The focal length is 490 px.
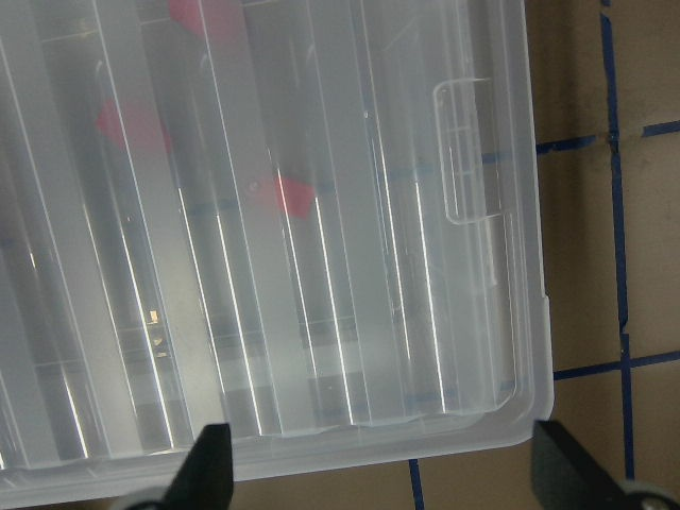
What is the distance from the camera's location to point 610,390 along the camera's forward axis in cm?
52.8

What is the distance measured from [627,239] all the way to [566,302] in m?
0.086

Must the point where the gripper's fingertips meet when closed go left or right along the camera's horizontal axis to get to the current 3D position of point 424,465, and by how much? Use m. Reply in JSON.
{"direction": "right", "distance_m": 0.075}

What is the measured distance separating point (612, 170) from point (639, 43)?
0.391ft

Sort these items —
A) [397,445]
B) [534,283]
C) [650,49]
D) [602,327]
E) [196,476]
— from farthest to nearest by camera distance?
[602,327], [650,49], [397,445], [534,283], [196,476]

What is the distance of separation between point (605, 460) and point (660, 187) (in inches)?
11.95

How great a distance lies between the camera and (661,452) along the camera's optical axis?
54.4cm

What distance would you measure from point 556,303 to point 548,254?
0.174 feet

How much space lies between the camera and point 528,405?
1.076 ft

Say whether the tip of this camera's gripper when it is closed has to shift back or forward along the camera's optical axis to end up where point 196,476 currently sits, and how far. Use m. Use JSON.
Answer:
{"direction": "back", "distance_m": 0.045}

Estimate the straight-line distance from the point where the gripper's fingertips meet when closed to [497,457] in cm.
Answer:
44.4

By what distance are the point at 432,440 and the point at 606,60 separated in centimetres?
38.1

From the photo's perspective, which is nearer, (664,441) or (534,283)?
(534,283)

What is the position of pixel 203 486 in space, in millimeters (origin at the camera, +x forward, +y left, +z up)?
(117, 34, -56)

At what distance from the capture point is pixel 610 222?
1.611 feet

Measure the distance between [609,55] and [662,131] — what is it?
3.58 inches

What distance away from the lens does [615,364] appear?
522 millimetres

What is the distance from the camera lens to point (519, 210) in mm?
305

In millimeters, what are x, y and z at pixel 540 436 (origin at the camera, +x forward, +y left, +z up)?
(139, -55, -52)

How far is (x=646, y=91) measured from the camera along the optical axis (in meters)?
0.466

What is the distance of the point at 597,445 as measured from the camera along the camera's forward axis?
541mm

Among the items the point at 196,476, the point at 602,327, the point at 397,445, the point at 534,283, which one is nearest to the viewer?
the point at 196,476

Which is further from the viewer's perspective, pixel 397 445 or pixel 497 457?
pixel 497 457

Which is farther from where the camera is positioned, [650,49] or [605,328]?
[605,328]

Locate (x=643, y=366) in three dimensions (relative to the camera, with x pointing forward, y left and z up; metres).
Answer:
(0.523, -0.317, -0.122)

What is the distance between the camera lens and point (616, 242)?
1.625 ft

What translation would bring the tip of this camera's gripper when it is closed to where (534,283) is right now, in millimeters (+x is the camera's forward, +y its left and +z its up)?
(149, -107, 40)
